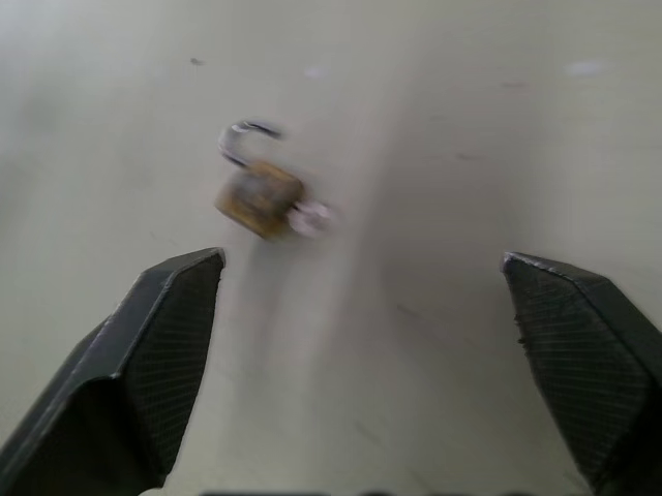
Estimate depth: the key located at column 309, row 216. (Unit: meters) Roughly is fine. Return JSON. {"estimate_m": 0.13}
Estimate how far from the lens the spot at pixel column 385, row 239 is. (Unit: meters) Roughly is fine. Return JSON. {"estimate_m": 0.12}
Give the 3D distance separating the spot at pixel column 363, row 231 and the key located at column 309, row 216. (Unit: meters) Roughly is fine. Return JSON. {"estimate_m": 0.02}
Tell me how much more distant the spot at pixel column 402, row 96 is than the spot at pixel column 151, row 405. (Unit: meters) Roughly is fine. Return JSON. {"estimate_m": 0.07}
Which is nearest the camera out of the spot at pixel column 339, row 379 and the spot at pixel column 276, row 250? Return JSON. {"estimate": "spot at pixel column 339, row 379"}
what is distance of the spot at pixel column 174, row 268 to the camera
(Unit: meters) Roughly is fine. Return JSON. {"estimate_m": 0.08}
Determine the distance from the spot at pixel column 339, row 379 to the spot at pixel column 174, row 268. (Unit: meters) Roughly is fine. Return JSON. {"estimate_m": 0.05}
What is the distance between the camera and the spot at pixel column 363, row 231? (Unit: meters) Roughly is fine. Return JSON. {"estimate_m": 0.12}
